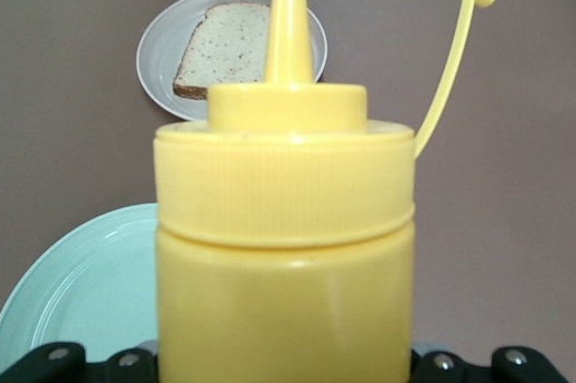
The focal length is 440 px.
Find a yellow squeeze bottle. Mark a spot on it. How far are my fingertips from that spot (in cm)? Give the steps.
Where the fingertips would meet: pixel (303, 316), depth ≈ 16.4 cm
Yellow squeeze bottle: pixel (286, 249), depth ≈ 8.0 cm
Ahead = object depth - fingertip depth = 8.0 - 16.4 = -8.4 cm
Right of the fingertips ≈ 0.2 cm
Down from the fingertips ≈ -4.3 cm
Distance = √(ahead² + right² + down²) = √((-8.4)² + 0.2² + (-4.3)²) = 9.4 cm
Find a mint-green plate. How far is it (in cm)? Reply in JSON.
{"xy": [86, 293], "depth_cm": 33.8}
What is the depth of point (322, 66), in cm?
45.0
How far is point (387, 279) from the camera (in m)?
0.092
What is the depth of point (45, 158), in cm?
40.7
